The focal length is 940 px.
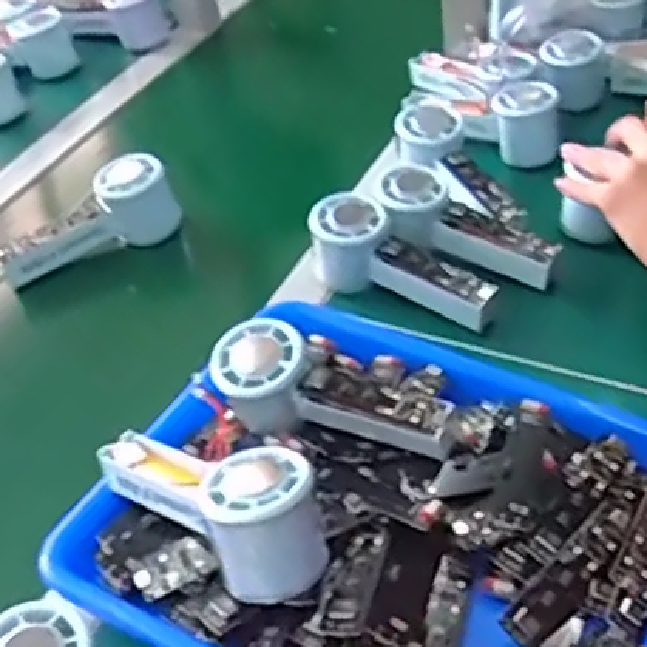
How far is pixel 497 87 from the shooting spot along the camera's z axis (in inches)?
32.52

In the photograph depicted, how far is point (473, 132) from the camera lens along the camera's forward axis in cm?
84.8

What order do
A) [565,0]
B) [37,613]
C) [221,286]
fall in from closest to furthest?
[37,613]
[565,0]
[221,286]

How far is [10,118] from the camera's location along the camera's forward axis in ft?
3.342

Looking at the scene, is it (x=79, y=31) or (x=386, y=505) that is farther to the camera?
(x=79, y=31)

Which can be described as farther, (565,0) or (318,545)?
(565,0)

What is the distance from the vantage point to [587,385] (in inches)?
25.50

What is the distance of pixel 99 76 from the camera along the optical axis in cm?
111.3

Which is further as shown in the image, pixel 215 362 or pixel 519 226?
pixel 519 226

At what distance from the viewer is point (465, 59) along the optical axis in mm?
914

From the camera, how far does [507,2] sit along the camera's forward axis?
952mm

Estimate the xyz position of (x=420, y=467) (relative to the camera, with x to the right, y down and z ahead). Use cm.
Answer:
(5.9, 8.6, 57.3)

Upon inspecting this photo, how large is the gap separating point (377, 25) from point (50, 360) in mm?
1411

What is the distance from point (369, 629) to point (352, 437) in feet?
0.418

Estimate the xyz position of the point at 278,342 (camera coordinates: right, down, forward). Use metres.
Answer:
(-0.027, 0.011, 0.591)

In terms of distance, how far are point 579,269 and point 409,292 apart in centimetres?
14.1

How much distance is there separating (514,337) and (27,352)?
1.400 feet

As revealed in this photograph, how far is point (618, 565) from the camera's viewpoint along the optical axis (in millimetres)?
508

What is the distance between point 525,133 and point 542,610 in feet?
1.457

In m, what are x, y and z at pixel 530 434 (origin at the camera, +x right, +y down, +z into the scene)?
(0.130, 0.070, 0.589)

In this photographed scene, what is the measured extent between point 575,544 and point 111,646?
0.252 meters

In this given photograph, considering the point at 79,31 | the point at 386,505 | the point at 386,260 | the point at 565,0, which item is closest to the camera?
the point at 386,505

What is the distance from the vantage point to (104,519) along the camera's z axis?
0.570m
